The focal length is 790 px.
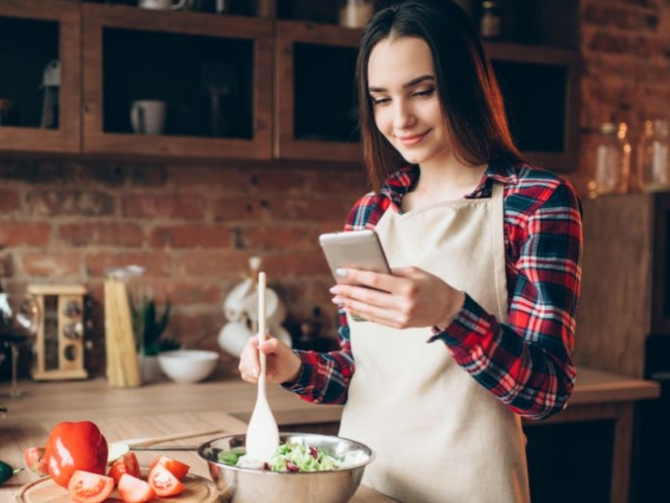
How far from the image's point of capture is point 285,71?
7.62 feet

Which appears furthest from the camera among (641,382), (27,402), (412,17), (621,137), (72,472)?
(621,137)

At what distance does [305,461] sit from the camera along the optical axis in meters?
1.09

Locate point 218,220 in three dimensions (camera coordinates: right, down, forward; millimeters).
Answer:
(-394, -105, 2635)

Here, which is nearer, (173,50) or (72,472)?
(72,472)

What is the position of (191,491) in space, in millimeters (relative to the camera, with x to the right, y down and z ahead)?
(-206, 345, 1122)

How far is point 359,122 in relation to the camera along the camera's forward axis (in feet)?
5.26

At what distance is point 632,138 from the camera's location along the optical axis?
126 inches

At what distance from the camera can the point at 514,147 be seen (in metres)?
1.45

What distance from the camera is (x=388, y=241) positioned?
1.57 metres

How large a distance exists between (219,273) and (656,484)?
1.55 m

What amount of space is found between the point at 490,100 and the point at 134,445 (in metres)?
0.91

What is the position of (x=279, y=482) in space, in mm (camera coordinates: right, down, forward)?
(-71, 295, 1002)

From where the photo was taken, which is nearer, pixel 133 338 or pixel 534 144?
pixel 133 338

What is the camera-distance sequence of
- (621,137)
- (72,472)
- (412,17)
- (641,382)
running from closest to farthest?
(72,472)
(412,17)
(641,382)
(621,137)

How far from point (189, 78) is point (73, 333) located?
0.90m

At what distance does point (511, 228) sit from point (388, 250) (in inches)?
10.6

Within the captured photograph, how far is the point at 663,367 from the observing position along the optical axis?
2.58m

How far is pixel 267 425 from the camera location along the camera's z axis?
46.7 inches

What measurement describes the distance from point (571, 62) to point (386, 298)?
78.5 inches

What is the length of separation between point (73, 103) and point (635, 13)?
2257mm

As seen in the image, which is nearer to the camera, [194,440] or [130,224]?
[194,440]

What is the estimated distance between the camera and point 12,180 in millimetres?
2366
